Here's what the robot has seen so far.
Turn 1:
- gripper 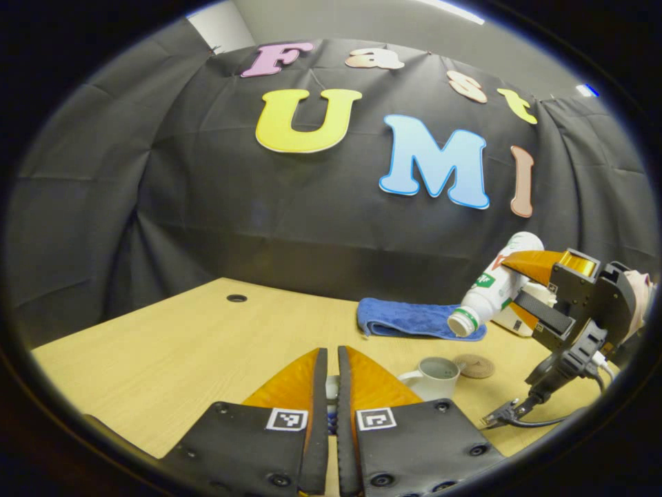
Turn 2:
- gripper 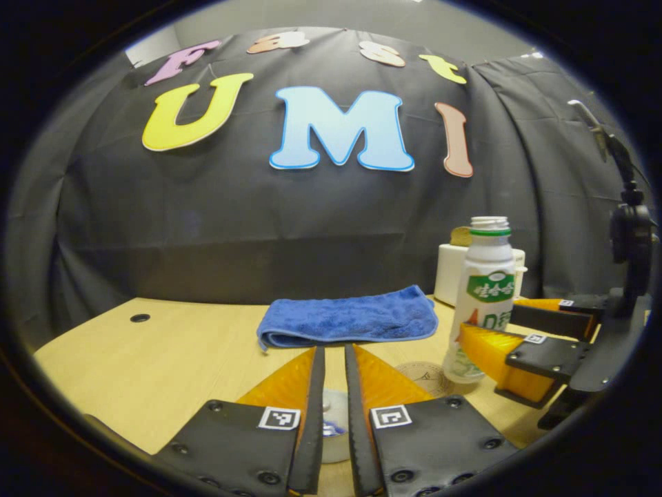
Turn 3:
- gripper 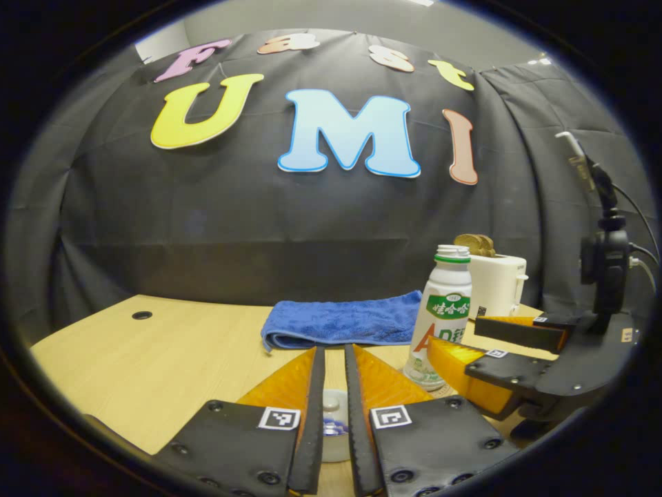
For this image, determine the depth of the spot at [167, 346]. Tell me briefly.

The spot at [167, 346] sits about 28.3 cm away.

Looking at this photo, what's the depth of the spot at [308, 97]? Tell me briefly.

I'd estimate 52.7 cm.

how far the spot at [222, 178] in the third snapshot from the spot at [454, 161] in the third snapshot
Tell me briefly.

71.5 cm

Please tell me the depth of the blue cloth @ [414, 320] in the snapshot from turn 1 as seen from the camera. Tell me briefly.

Close to 48.9 cm.

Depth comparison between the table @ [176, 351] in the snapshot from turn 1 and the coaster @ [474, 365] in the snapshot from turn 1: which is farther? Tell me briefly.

The coaster, it's more distant.

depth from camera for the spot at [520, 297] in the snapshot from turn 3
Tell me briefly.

It's 39.4 cm away.

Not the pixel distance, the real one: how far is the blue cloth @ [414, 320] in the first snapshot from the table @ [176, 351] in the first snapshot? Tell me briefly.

Around 51.0 cm.

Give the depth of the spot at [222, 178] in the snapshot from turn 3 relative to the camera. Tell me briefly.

50.4 cm or so.

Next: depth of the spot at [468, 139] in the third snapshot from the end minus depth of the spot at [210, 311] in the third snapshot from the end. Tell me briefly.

Looks like 15.7 cm.

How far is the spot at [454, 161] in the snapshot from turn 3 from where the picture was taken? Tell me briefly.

About 61.2 cm from the camera.

